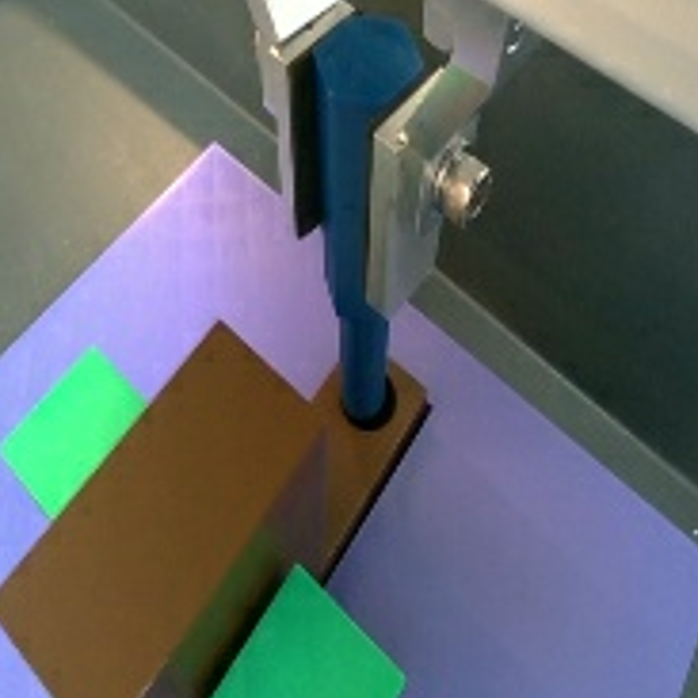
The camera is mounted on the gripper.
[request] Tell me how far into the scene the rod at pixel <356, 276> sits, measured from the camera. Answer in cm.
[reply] 14.8
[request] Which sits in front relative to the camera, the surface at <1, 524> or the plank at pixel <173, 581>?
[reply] plank at pixel <173, 581>
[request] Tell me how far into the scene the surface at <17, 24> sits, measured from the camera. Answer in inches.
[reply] 14.6
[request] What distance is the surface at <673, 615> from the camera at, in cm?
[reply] 18.8
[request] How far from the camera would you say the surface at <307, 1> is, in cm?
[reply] 12.4
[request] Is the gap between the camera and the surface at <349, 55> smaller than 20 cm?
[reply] yes
